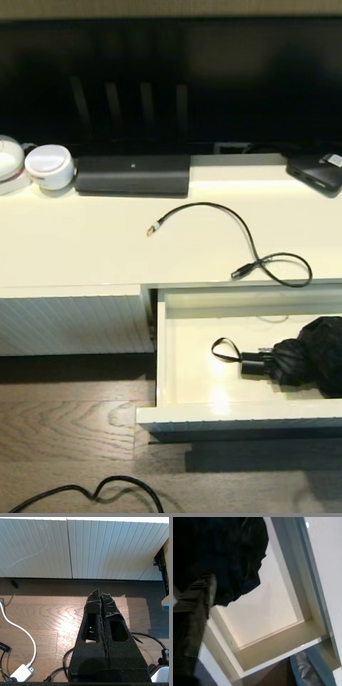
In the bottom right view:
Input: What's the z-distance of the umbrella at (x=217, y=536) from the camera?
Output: 25.9 centimetres
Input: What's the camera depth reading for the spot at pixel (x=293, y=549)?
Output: 38.1 centimetres
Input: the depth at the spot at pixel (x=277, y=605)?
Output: 43.3 centimetres
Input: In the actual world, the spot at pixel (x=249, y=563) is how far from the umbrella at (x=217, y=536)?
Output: 5.9 centimetres
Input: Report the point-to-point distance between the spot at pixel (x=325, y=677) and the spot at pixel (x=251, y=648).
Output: 17.4 centimetres
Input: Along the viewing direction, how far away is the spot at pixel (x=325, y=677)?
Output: 44.7 centimetres
